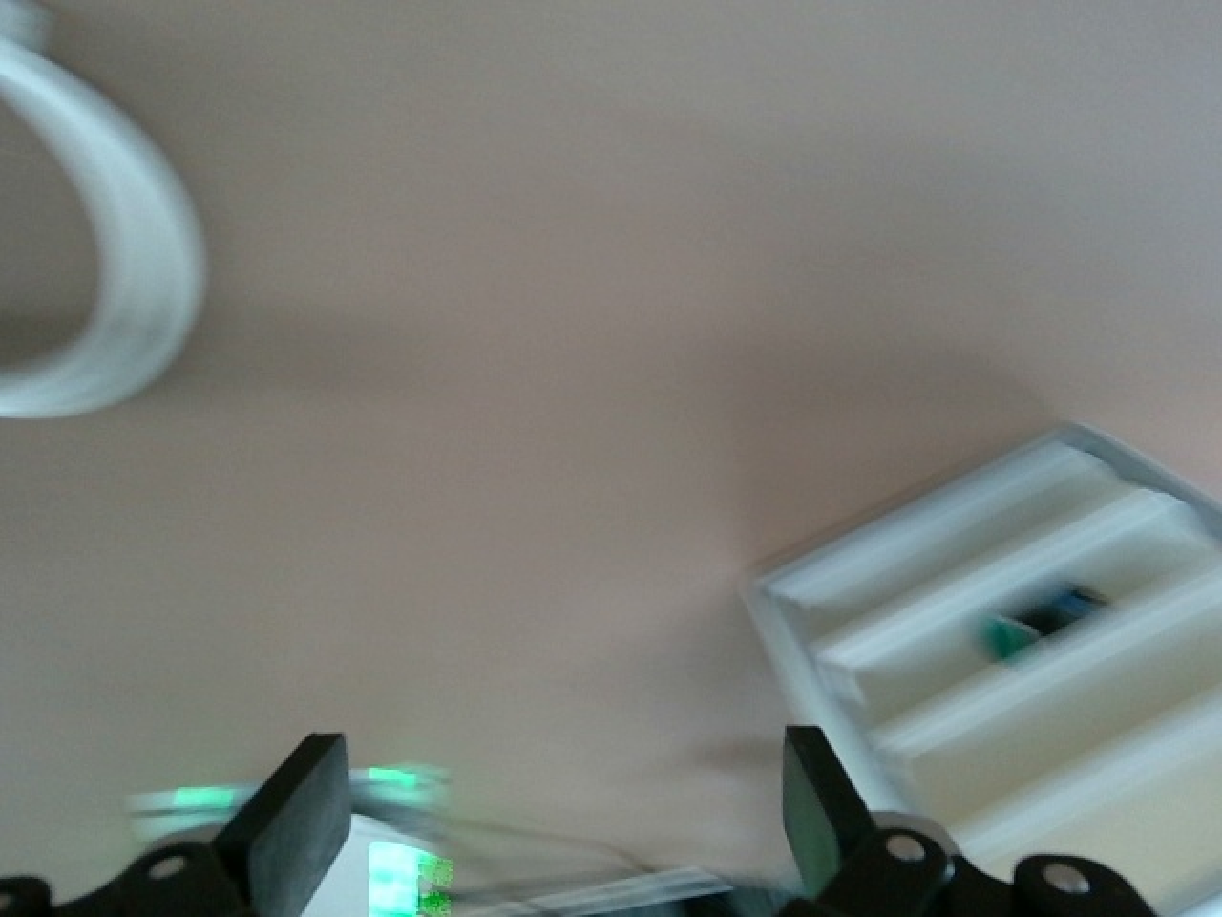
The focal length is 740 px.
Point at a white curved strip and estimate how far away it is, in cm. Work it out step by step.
Position in the image: (138, 205)
Opposite edges: (102, 96), (102, 405)
Apparent size = 405 - 96 = 309 px
True size ~ 14.1 cm
Depth = focal length * true size / apparent size = 740 * 14.1 / 309 = 33.8 cm
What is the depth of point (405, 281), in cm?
36.6
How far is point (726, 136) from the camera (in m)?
0.368
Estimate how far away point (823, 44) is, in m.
0.355
